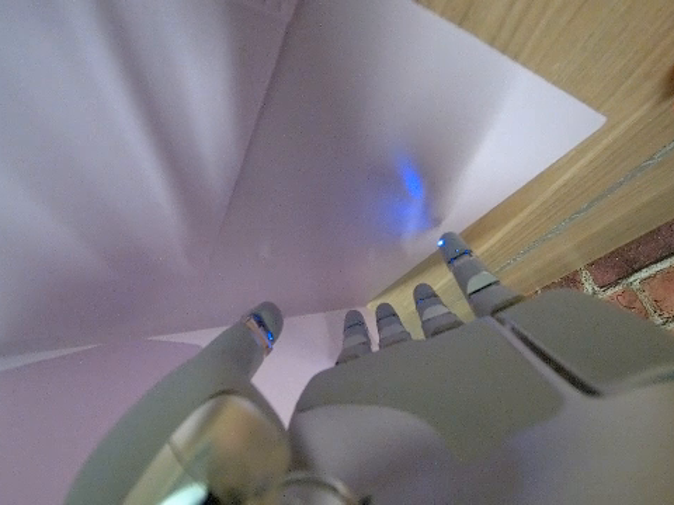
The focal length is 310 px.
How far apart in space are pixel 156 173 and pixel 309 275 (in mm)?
118

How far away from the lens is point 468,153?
0.481 feet

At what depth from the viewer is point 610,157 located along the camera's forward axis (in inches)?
7.77

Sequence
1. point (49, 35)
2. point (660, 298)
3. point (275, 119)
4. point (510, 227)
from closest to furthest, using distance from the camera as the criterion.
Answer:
point (49, 35)
point (275, 119)
point (510, 227)
point (660, 298)

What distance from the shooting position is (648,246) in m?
0.447

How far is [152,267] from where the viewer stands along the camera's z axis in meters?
0.147

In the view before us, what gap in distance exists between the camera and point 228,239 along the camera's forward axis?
0.147 meters

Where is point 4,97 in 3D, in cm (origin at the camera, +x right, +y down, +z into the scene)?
(-7.8, -3.3, 7.4)

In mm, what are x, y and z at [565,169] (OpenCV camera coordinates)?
(140, -47, 193)

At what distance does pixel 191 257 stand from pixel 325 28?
0.361 ft

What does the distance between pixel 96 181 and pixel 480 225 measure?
0.226m

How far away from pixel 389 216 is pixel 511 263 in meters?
0.254

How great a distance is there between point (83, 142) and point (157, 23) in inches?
1.60

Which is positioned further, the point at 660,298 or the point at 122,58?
the point at 660,298

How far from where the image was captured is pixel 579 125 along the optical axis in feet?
0.509

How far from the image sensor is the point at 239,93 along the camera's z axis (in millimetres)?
90

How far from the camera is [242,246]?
0.509ft

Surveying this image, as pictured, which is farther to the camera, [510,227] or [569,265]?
[569,265]

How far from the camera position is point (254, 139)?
0.342 ft

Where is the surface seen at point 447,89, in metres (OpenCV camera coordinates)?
(0.039, -0.053, 0.111)

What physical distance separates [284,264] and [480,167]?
4.59 inches

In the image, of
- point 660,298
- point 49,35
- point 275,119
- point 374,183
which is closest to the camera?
point 49,35

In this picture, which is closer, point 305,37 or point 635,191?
point 305,37
